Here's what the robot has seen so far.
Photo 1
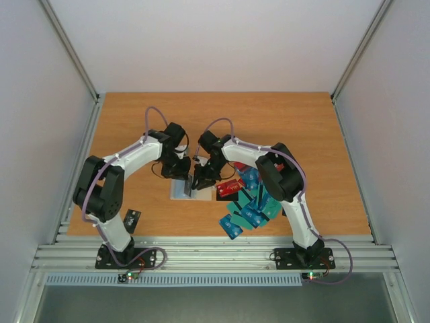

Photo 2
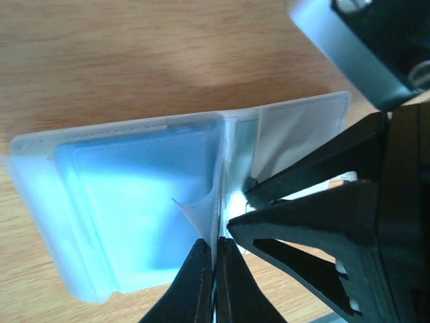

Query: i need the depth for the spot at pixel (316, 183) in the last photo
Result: The depth is 12.3 cm.
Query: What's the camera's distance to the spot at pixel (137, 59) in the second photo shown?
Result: Somewhere near 10.7 cm.
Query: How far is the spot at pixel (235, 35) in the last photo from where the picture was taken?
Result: 11.5 cm, roughly.
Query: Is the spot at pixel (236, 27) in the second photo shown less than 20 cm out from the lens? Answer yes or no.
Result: yes
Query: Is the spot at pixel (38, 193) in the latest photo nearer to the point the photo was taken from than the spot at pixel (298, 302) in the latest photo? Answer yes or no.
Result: yes
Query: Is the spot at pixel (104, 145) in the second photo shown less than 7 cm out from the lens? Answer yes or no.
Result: no
